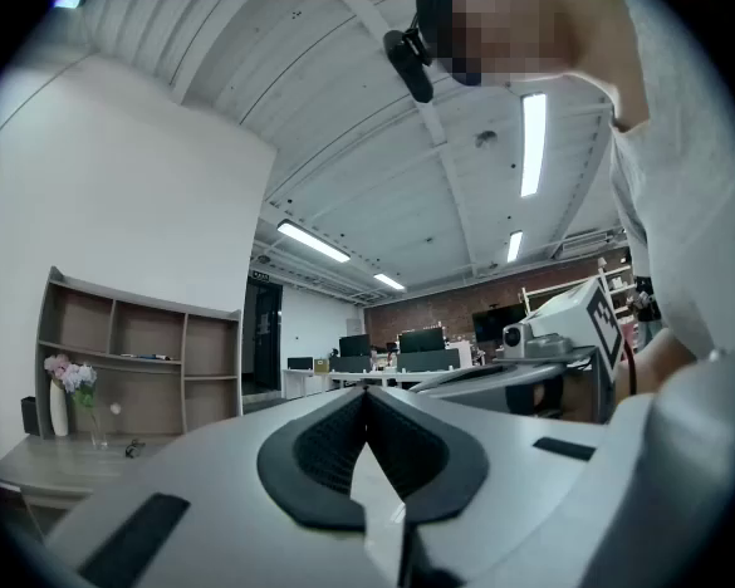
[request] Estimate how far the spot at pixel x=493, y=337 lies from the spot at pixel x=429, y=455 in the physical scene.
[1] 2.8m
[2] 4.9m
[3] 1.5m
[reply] [2] 4.9m
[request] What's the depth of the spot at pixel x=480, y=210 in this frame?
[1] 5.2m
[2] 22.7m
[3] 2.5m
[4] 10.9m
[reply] [3] 2.5m
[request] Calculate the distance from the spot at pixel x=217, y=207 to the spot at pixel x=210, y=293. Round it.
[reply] 0.5m
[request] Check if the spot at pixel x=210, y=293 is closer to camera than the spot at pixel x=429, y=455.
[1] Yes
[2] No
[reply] [2] No
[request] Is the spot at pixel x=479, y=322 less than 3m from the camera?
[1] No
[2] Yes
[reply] [1] No
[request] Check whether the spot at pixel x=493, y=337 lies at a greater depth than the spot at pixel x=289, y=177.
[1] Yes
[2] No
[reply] [1] Yes
